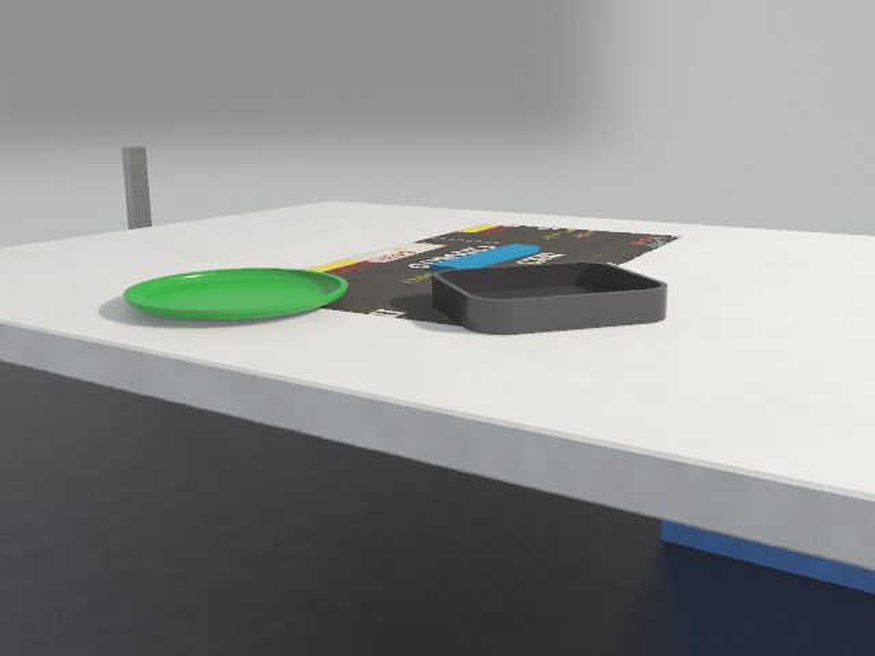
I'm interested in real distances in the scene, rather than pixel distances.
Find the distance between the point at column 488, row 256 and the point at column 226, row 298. 0.26 metres
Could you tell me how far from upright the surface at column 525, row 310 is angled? 0°
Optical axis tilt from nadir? 76°
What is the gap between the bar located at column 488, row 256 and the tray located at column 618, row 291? 0.09 metres
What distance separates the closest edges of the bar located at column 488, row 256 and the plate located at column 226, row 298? 0.11 metres
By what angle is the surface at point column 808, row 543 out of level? 90°
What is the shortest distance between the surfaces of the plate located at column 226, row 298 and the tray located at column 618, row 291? 0.06 metres
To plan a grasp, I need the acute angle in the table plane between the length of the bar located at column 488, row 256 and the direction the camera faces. 36°
